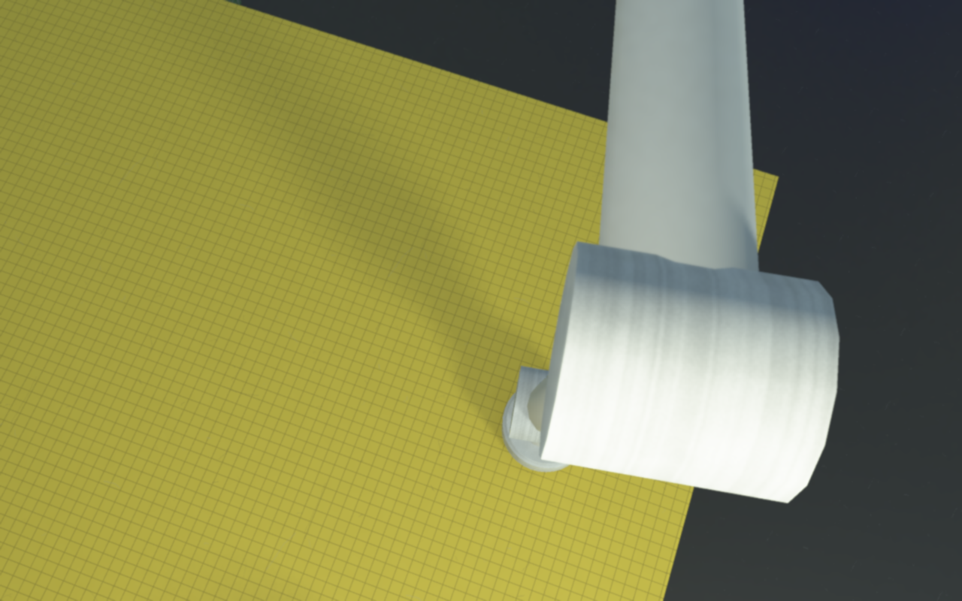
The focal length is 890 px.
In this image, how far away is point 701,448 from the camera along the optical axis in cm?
25.4

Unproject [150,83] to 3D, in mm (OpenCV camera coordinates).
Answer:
(-396, -260, 1071)

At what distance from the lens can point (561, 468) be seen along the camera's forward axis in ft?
3.02

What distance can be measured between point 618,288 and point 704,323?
1.02 inches

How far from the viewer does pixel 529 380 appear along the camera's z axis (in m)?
0.82

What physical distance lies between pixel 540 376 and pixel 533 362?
141 millimetres

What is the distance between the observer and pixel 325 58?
3.567 feet

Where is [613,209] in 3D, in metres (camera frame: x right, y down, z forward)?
(0.045, -0.031, 0.303)

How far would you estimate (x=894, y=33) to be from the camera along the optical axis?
192.1cm

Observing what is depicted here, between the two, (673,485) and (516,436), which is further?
(673,485)

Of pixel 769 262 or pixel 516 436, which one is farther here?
pixel 769 262

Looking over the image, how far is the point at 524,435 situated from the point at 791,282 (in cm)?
57.2

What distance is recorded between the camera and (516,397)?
0.81 meters

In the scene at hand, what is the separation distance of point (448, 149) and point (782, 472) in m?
0.84

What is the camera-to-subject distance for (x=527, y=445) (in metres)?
0.90

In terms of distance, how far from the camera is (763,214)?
103.1cm

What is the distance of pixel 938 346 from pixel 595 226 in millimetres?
1012

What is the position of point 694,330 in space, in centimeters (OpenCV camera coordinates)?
(6.0, 0.8, 25.0)

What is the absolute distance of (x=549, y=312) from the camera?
0.99 metres

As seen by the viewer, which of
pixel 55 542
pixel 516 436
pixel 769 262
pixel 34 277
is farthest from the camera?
pixel 769 262

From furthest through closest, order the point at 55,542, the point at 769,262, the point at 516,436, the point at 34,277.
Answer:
the point at 769,262, the point at 34,277, the point at 55,542, the point at 516,436

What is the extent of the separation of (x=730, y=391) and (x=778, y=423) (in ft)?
0.05
